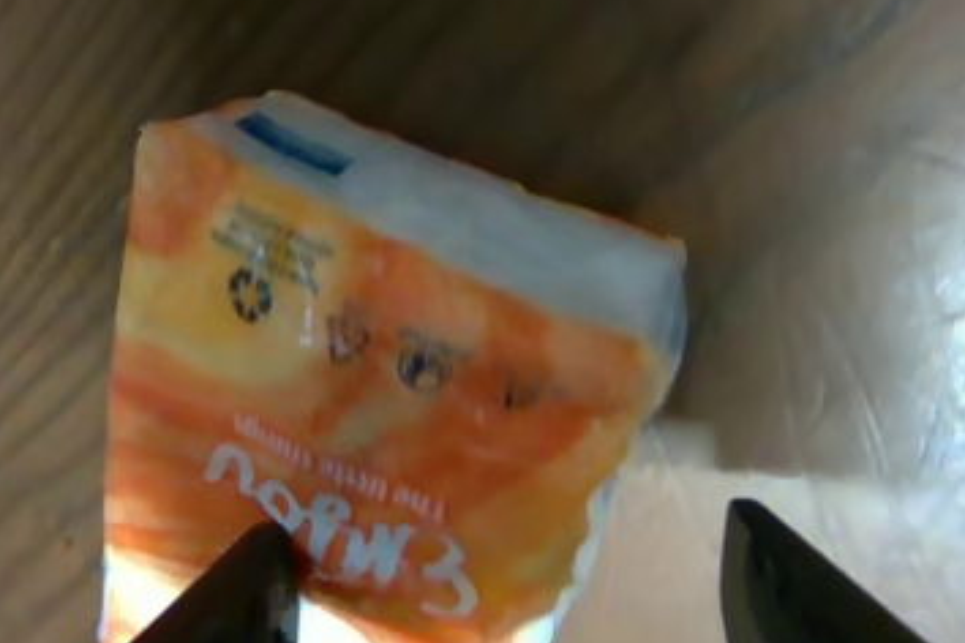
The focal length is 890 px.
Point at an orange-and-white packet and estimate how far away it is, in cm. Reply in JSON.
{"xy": [374, 410], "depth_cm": 8.2}
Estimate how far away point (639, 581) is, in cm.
11.6
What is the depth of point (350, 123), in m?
0.098
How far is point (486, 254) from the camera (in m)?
0.083
